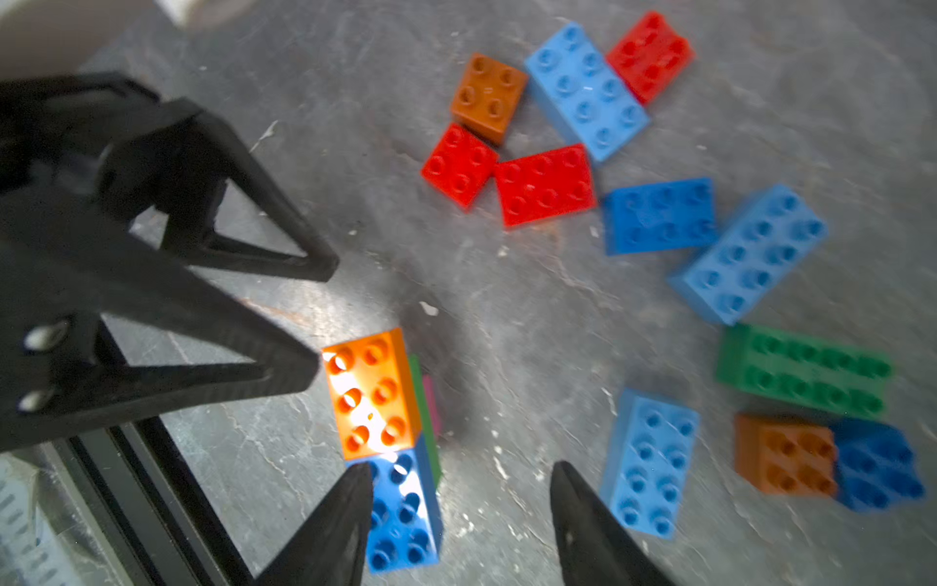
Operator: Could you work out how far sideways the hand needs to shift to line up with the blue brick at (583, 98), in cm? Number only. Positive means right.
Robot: 6.1
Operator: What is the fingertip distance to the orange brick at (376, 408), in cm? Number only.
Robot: 5.9
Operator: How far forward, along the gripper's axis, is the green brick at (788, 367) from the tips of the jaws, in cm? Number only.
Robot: 6.8
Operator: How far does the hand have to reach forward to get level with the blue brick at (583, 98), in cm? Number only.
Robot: 12.7
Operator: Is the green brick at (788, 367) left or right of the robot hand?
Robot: right
